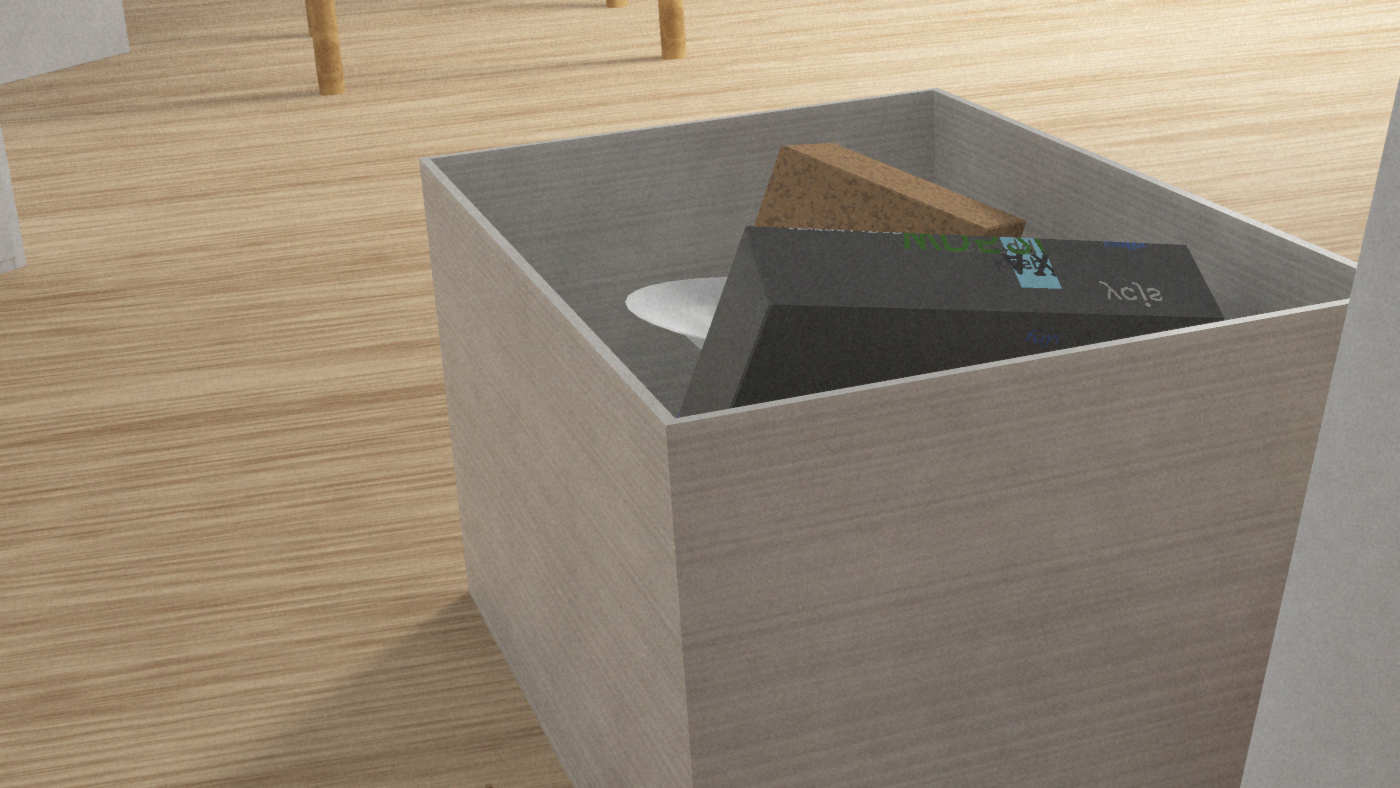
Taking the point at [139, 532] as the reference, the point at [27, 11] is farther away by 10.9 inches.
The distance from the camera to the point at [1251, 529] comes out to 26.6 inches.
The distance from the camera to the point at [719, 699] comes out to 24.8 inches.
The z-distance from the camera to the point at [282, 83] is 90.1 inches.
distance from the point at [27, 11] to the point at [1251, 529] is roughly 39.5 inches
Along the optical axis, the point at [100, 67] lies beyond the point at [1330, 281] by 68.9 inches.
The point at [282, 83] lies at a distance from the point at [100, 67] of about 12.2 inches.
